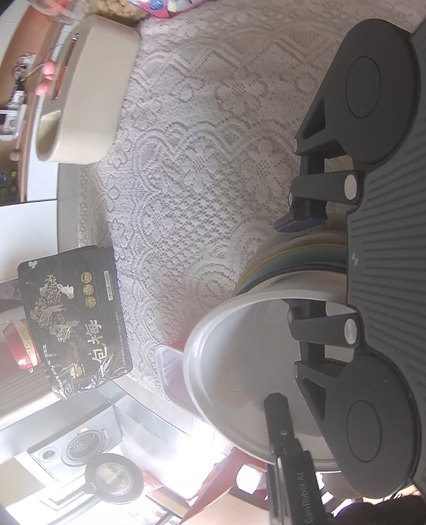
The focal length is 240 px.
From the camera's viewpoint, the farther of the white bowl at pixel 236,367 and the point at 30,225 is the point at 30,225.
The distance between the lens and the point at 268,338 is 16.3 cm.
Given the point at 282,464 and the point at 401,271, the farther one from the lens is the point at 282,464.
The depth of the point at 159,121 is 27.5 cm.
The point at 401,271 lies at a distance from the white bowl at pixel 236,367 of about 13.9 cm.
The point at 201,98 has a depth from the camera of 23.9 cm.
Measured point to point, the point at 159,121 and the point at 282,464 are 36.8 cm apart.
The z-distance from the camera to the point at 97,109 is 26.4 cm.
